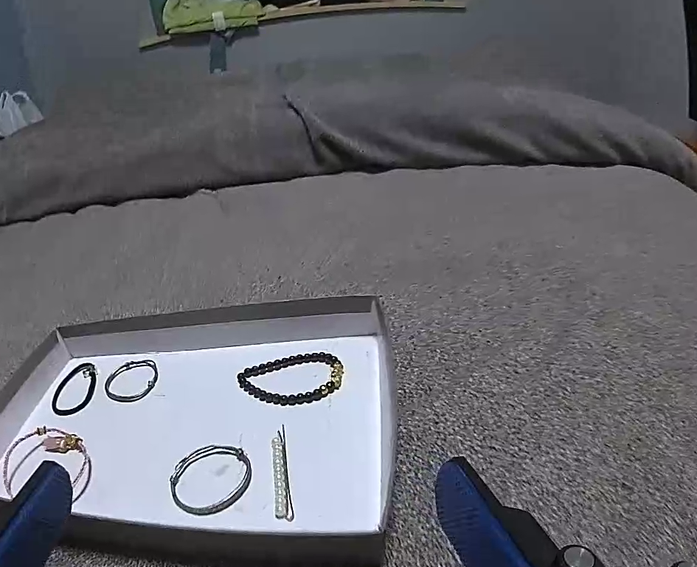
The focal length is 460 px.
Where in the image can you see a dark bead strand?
[291,377]

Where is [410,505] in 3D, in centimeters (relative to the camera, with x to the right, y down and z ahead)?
(3.8, 11.6, 22.1)

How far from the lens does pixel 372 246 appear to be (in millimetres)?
490

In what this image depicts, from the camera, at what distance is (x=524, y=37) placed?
2027 millimetres

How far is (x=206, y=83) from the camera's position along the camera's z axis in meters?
1.17

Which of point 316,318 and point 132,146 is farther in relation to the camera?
point 132,146

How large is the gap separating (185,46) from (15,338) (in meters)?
2.05

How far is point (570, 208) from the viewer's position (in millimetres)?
543

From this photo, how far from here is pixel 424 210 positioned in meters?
0.57

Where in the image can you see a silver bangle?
(210, 479)

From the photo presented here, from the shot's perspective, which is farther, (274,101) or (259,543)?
(274,101)

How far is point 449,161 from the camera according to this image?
708 mm

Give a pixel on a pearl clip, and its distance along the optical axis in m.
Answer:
[281, 477], 0.241 m

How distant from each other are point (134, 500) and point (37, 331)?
0.29 metres

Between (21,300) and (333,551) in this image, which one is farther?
(21,300)

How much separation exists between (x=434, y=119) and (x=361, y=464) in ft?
1.99

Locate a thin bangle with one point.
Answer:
(130,379)

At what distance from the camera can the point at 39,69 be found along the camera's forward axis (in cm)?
186.2

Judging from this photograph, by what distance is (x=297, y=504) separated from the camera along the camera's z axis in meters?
0.23

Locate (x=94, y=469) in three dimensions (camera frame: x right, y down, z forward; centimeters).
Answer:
(-16.7, 12.3, 25.1)

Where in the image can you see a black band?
(71, 387)

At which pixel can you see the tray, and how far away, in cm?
[181,539], 18.2 cm

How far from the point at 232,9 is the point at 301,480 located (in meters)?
2.25
